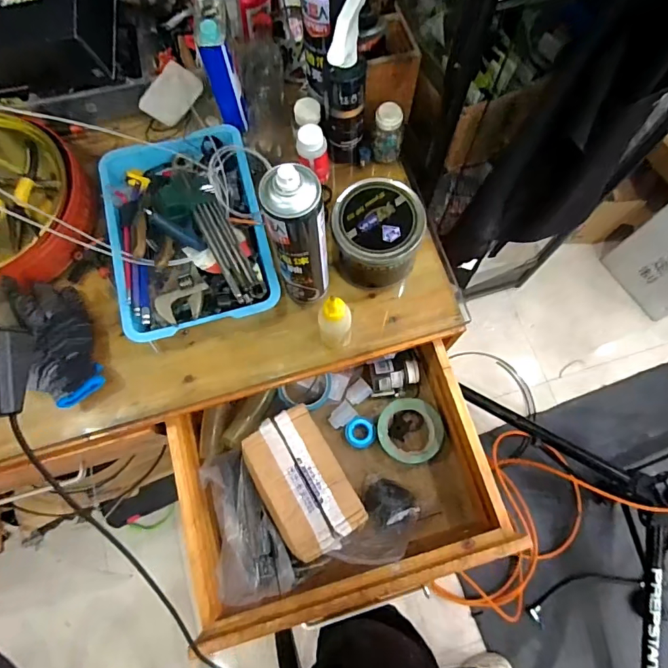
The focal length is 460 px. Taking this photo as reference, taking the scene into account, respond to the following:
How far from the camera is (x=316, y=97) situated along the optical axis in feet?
2.328

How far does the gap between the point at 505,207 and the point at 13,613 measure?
65.86 inches

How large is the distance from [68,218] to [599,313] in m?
1.539

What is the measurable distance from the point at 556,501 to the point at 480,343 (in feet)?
1.669

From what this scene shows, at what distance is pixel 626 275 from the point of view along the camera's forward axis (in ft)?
4.930

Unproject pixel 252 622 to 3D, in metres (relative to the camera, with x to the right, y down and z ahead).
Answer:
(-0.106, 0.378, 0.595)

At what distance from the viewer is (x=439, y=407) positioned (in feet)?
2.593

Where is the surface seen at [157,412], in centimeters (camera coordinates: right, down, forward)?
(-25.0, 11.1, 64.6)

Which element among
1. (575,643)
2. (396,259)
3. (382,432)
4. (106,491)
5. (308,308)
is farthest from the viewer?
(575,643)

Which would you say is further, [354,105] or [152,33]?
[152,33]

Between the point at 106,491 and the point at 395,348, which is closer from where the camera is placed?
the point at 395,348

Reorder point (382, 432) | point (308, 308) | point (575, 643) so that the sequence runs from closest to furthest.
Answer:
point (308, 308) → point (382, 432) → point (575, 643)

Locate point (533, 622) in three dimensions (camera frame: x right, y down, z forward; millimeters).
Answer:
(541, 782, 1233)

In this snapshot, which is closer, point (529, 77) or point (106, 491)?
point (529, 77)

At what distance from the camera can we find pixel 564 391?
1450 mm

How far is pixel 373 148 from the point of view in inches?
28.70

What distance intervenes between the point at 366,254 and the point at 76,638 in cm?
141.4

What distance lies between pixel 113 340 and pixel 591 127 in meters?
0.716

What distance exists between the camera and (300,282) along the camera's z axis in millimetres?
606

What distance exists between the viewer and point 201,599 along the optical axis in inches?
24.29

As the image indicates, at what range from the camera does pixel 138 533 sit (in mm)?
1345

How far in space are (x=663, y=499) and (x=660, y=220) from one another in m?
0.758

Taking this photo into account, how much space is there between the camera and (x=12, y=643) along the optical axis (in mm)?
1153
